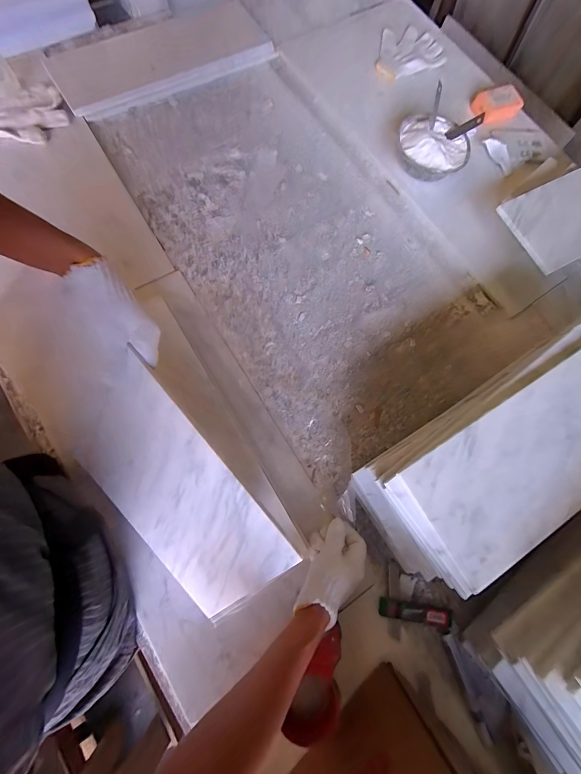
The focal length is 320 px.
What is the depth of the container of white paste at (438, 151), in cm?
65.7
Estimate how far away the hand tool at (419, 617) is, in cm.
47.1
